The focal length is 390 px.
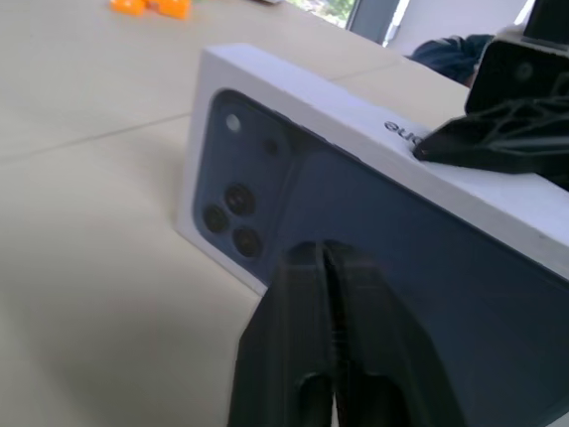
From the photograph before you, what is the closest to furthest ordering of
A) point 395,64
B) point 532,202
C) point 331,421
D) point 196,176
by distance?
point 331,421 < point 532,202 < point 196,176 < point 395,64

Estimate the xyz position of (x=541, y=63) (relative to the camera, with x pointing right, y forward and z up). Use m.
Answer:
(0.108, 0.161, 0.064)

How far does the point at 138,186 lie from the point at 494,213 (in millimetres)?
163

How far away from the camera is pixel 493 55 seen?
0.566 feet

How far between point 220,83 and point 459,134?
3.27 inches

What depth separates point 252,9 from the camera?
1.744 ft

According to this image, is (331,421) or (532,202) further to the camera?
(532,202)

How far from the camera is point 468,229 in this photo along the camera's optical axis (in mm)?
109

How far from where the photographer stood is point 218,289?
16.4cm

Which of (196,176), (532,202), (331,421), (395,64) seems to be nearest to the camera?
(331,421)

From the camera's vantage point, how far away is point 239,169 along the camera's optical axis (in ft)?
0.482

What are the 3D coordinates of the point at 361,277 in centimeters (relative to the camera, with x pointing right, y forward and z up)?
(1.5, 7.2, -1.2)

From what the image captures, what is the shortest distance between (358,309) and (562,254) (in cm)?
6.8

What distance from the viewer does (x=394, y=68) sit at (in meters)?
0.512

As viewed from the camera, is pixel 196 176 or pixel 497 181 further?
pixel 196 176

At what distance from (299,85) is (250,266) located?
2.95 inches

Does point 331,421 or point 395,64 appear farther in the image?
point 395,64

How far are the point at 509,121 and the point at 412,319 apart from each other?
88mm

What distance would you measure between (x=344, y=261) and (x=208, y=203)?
0.097 meters

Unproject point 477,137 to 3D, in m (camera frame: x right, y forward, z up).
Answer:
(0.060, 0.119, 0.023)

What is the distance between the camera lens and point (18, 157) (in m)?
0.193

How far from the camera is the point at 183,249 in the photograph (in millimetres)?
175

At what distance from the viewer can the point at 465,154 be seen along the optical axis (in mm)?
115
